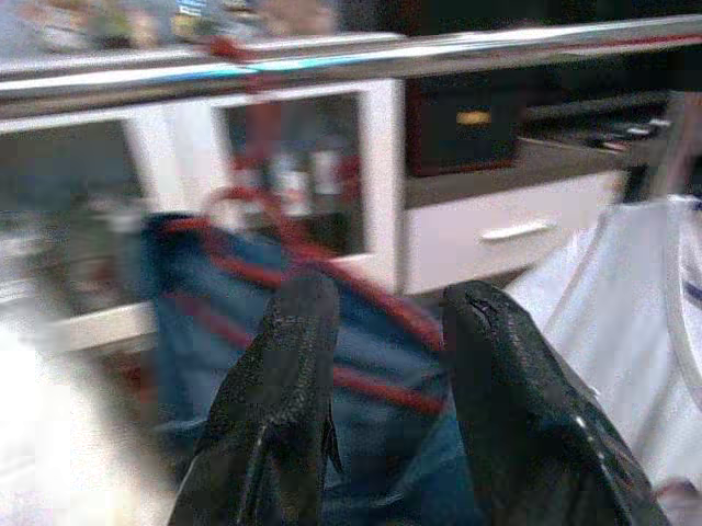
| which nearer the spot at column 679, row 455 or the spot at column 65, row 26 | The spot at column 679, row 455. |
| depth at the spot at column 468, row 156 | 93.3 cm. |
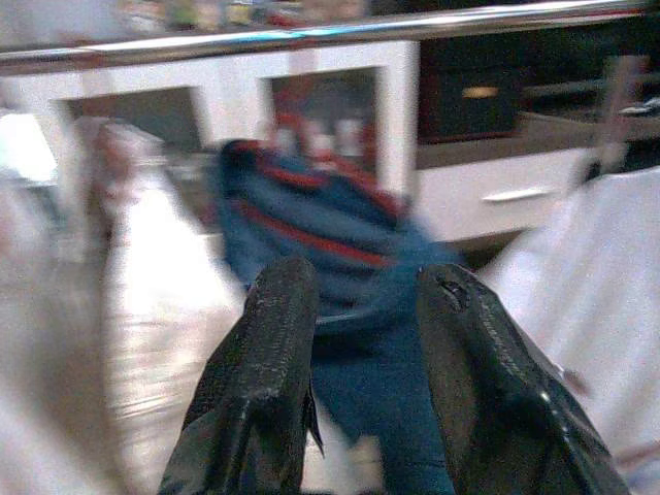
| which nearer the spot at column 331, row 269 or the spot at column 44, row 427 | The spot at column 44, row 427. |
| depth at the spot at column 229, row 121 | 82.8 cm. |
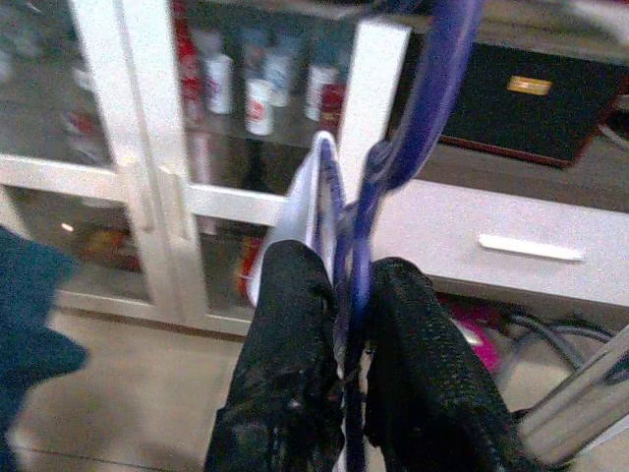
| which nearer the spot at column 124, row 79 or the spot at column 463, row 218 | The spot at column 124, row 79. |
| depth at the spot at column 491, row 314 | 94.2 cm. |
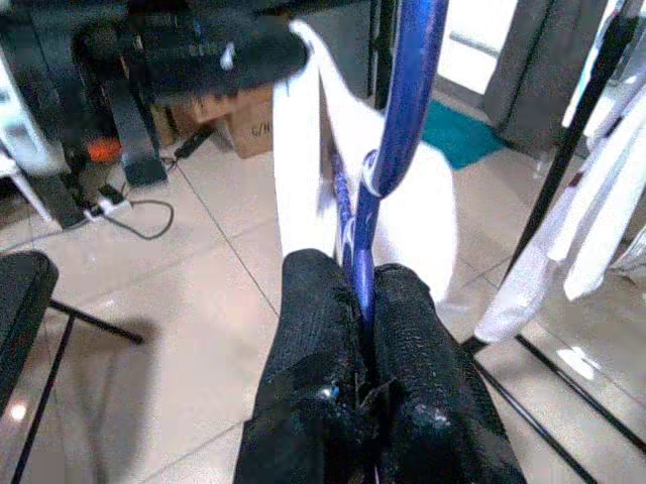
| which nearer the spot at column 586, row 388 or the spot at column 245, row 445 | The spot at column 245, row 445. |
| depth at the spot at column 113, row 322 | 107.8 cm. |
